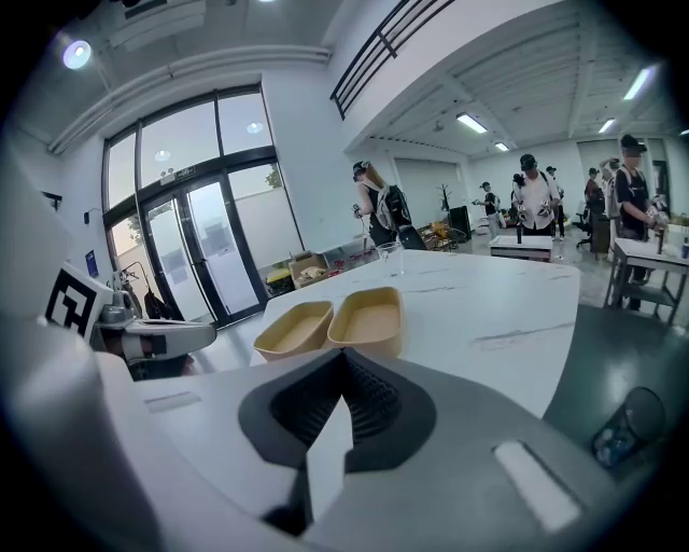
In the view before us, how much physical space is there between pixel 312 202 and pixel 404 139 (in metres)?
2.67

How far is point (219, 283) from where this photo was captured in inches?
90.86

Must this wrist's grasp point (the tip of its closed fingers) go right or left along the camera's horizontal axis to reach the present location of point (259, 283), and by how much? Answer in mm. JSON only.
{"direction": "left", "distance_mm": 1432}

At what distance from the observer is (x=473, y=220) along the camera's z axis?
4.29m

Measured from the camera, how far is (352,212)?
283.9 centimetres

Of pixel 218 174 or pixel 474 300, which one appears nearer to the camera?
pixel 474 300

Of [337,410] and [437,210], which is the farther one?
[437,210]

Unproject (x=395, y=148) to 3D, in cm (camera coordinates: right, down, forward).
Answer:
(114.0, -282.9, 308.3)

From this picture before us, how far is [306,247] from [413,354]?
2.70m

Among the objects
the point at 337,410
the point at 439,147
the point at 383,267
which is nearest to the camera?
the point at 337,410

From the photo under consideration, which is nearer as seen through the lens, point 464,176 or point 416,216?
point 416,216

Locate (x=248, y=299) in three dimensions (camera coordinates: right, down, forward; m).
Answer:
(-1.663, 0.448, 2.532)

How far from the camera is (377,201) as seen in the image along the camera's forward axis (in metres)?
1.47

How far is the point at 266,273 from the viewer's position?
8.642 feet

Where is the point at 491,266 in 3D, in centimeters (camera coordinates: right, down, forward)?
(38.6, -1.6, 34.6)

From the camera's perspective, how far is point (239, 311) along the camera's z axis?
249.1 cm

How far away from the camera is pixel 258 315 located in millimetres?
2580

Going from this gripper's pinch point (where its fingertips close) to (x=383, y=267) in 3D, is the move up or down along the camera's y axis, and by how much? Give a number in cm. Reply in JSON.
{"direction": "up", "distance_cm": 7.3}

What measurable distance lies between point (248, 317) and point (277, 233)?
1550 mm

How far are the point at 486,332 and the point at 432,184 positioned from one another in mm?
4770

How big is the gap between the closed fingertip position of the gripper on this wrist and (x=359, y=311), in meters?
0.26

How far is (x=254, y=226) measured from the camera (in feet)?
8.11

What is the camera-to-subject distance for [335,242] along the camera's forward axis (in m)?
2.79

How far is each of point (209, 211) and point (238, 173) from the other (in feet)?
2.68

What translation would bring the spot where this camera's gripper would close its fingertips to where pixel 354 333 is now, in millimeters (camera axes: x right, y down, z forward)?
(24, 59, 184)

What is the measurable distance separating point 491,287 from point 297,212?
2.68m

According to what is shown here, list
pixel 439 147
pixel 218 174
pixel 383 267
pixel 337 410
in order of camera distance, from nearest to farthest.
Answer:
pixel 337 410 → pixel 383 267 → pixel 218 174 → pixel 439 147
